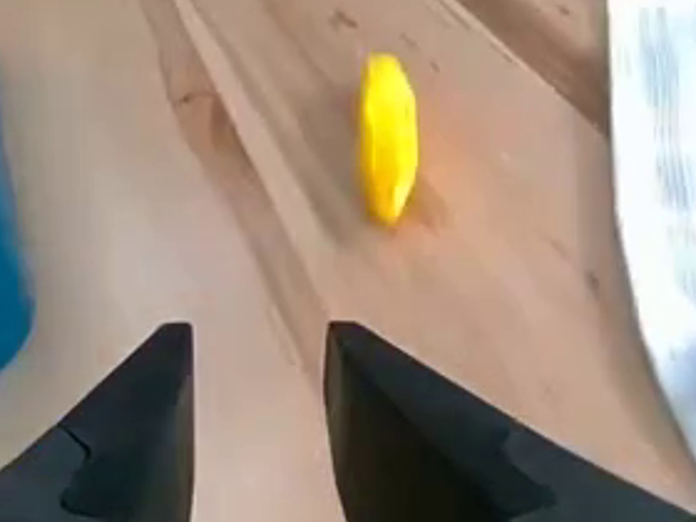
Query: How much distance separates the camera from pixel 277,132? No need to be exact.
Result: Approximately 24 cm.
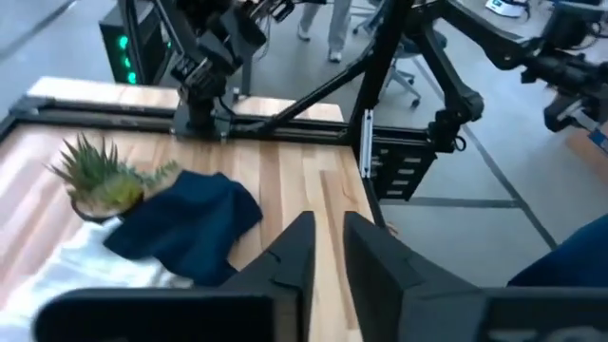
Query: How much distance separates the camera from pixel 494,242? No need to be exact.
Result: Approximately 181 cm.
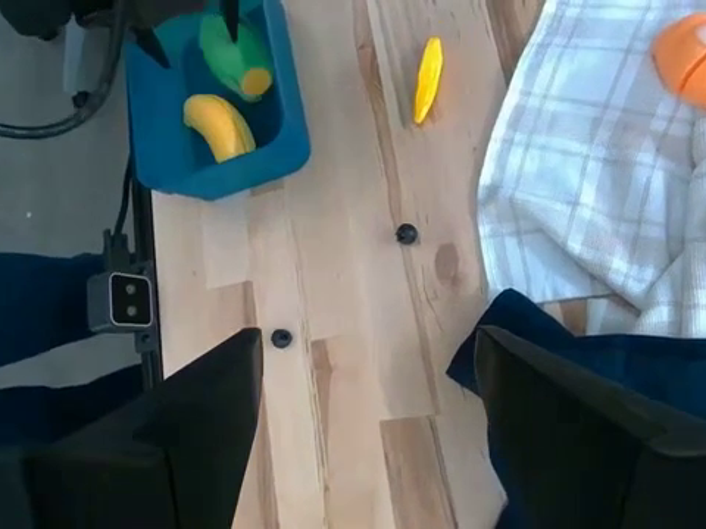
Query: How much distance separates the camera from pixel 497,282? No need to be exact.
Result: Approximately 33 cm.
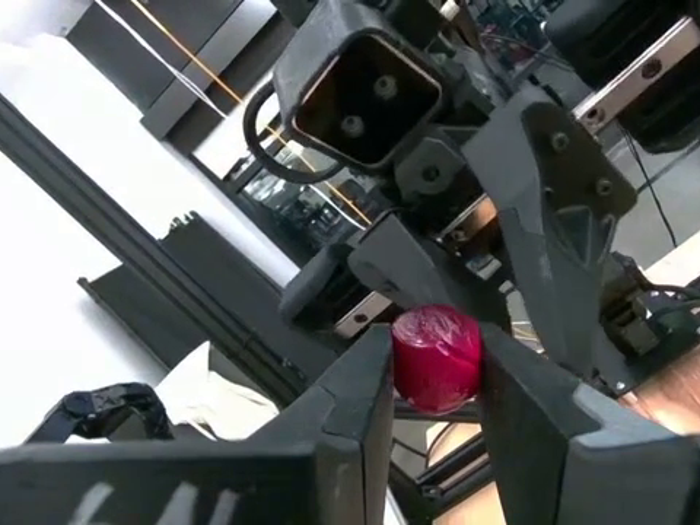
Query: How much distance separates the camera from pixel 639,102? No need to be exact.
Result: Approximately 15 cm.
